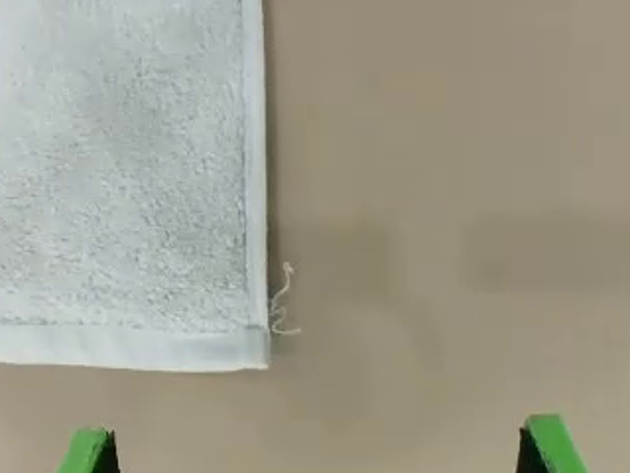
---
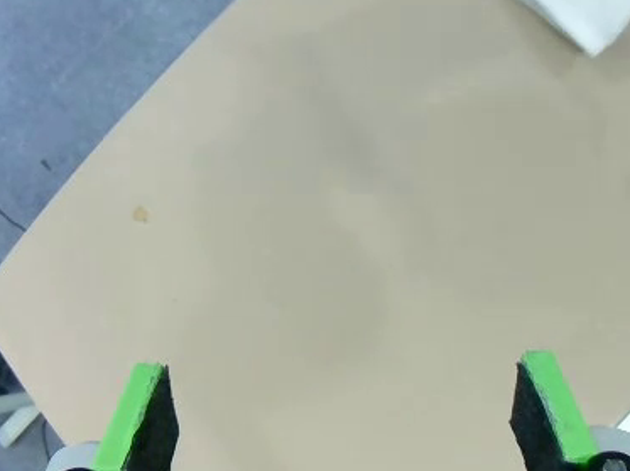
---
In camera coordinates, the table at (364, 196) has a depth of 60 centimetres.
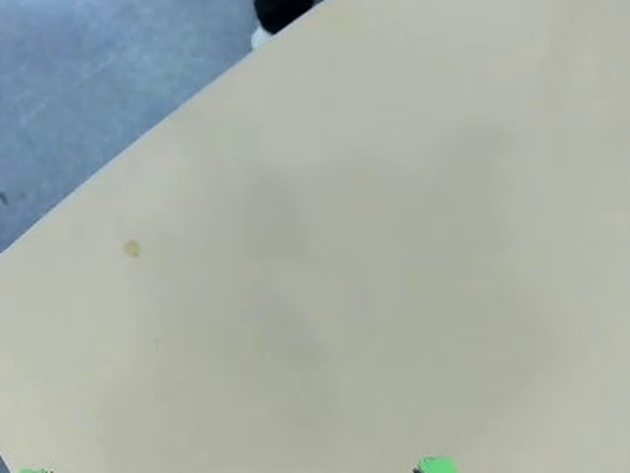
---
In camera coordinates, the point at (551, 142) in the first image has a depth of 23 centimetres.
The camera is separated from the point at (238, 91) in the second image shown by 65 centimetres.
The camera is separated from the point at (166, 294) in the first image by 26 centimetres.
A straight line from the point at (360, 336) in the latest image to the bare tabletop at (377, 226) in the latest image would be 11 centimetres long.
